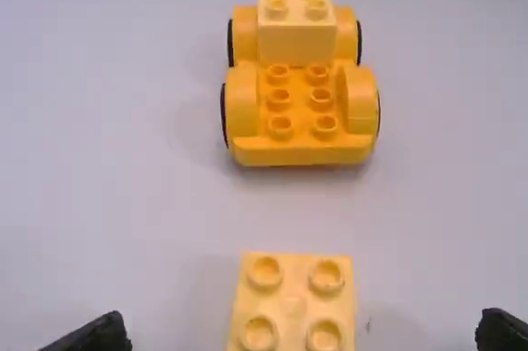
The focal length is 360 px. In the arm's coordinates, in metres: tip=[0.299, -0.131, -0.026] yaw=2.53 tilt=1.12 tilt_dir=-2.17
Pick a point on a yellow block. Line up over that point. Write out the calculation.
Yellow block: pixel (291, 333)
Spot straight below the gripper: (303, 330)
Gap right in the image ≈ -0.003 m
Gap up in the image ≈ -0.003 m
Image right, in the arm's axes = (cos(yaw), sin(yaw)) = (cos(2.53), sin(2.53)) = (-0.819, 0.574)
Image up, in the arm's axes = (-sin(yaw), cos(yaw)) = (-0.574, -0.819)
Move = gap right × image right + gap up × image up = -0.003 × (-0.819, 0.574) + (-0.003) × (-0.574, -0.819) = (0.004, 0.001) m
New position = tip + move = (0.299, -0.131) + (0.004, 0.001) = (0.303, -0.130) m
Length of the move = √(0.004² + 0.001²) = 0.004 m
Lined up before the move (within 0.02 m)? 0.004 < 0.02, so yes
